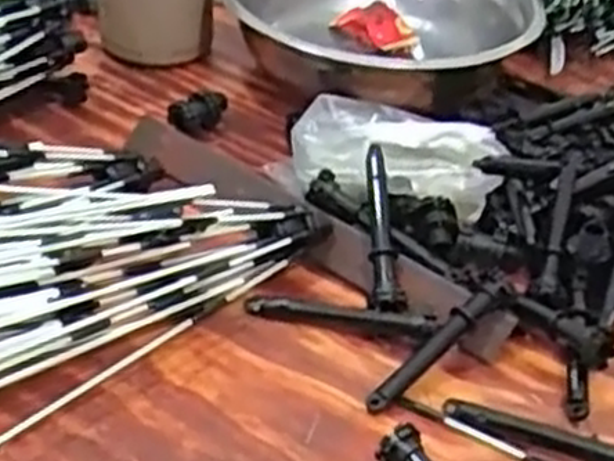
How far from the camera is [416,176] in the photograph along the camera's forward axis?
0.589m

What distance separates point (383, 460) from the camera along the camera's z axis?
0.430 meters

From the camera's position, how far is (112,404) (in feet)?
1.504

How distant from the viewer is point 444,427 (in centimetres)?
46.1

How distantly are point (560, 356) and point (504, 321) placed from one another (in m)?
0.038

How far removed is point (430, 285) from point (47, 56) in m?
0.281

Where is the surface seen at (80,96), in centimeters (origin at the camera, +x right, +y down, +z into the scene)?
(-15.2, -9.0, 68.7)

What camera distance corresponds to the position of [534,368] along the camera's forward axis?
506mm

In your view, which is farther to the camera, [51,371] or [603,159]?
[603,159]

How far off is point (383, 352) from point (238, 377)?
7.4 cm

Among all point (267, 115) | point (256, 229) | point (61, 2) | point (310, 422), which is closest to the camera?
point (310, 422)

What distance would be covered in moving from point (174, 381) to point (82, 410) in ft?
0.149

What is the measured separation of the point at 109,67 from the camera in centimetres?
73.5

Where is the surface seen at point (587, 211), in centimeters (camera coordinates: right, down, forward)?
(15.6, -1.1, 56.7)

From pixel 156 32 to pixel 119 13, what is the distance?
30mm

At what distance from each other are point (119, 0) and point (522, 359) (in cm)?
38.4

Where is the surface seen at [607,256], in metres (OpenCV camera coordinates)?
(0.159, 0.014, 0.538)

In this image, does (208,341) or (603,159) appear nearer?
(208,341)

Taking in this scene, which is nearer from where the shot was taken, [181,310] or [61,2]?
[181,310]

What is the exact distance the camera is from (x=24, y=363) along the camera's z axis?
46.4cm

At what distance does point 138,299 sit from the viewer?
0.483m

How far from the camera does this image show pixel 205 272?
1.636 ft

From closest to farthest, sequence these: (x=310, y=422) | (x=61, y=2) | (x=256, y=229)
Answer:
(x=310, y=422) < (x=256, y=229) < (x=61, y=2)
